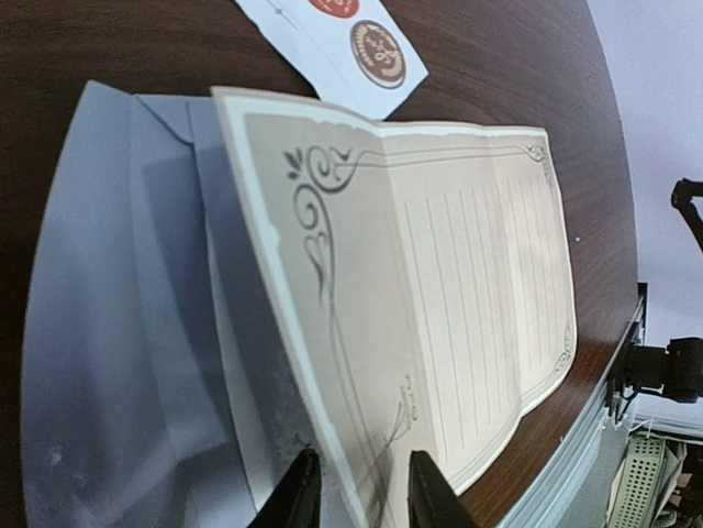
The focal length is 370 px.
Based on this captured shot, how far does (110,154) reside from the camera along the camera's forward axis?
0.255 ft

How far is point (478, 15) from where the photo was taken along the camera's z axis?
189mm

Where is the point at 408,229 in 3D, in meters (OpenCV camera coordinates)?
(0.018, -0.018, 0.142)

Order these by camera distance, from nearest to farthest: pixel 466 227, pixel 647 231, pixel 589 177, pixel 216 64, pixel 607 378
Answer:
pixel 216 64 → pixel 466 227 → pixel 589 177 → pixel 607 378 → pixel 647 231

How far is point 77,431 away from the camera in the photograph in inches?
2.76

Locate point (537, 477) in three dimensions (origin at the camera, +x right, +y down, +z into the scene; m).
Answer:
(0.150, 0.172, 0.258)

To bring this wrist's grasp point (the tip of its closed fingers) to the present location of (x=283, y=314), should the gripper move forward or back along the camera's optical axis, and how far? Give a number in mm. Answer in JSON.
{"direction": "back", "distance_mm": 27}

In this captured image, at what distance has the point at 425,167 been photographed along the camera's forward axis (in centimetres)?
14.9

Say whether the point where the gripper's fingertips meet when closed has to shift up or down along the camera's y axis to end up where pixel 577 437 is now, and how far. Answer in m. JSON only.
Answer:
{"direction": "down", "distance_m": 0.120}

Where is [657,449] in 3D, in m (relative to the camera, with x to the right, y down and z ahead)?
(0.618, 0.362, 0.541)

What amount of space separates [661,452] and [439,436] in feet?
2.431

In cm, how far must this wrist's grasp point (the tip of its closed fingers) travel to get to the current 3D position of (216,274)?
6.7

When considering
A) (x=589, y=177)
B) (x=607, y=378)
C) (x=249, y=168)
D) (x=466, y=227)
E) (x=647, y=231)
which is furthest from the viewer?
(x=647, y=231)

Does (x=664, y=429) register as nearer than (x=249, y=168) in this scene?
No

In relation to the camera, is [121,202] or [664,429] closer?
[121,202]

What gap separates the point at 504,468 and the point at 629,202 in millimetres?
494

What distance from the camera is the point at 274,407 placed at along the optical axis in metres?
0.107

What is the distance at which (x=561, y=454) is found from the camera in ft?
0.967

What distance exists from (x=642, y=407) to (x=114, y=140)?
2.974 ft

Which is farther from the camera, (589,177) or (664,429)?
(664,429)

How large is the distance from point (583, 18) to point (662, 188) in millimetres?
316

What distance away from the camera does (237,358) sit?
0.101m

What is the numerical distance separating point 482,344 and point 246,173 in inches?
6.04

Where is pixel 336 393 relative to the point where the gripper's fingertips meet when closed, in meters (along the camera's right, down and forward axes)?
(-0.006, -0.028, -0.016)

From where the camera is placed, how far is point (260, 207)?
0.063 metres

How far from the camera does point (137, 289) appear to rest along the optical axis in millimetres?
84

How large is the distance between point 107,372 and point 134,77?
0.080 m
